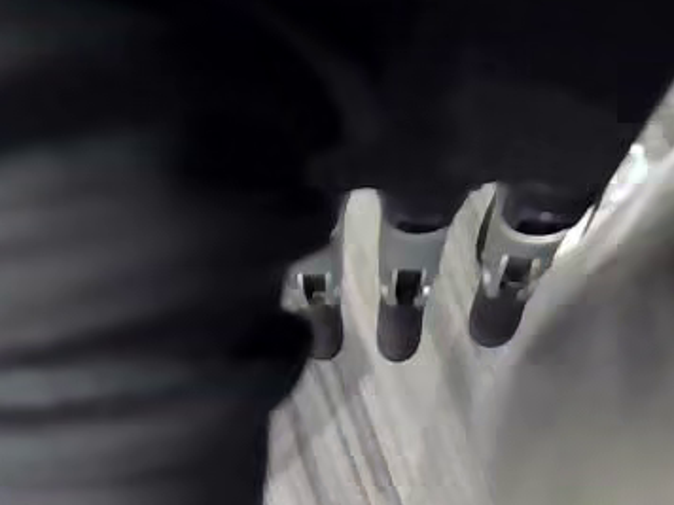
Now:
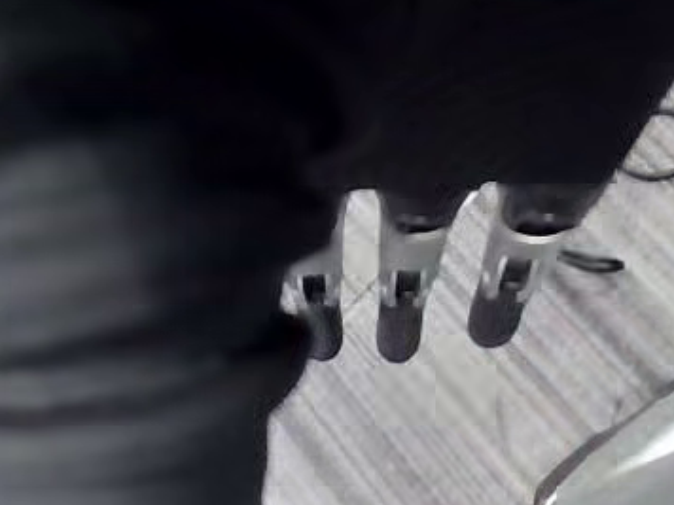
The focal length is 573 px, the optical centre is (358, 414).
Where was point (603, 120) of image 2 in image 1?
on the gripper
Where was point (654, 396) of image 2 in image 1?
out of view
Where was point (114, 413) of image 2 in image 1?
on the gripper
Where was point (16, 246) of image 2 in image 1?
on the gripper
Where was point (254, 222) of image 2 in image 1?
on the gripper
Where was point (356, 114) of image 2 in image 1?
on the gripper
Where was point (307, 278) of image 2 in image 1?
on the gripper
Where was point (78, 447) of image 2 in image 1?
on the gripper
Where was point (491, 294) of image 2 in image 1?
on the gripper
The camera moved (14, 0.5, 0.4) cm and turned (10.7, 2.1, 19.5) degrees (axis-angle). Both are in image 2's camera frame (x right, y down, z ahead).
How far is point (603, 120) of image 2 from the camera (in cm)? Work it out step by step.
Same point in image 1: it moves with the camera, so can't triangulate
Estimated depth ≈ 7.3 cm
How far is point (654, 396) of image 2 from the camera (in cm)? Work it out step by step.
Same point in image 1: out of view, so can't triangulate
Estimated depth ≈ 49.6 cm
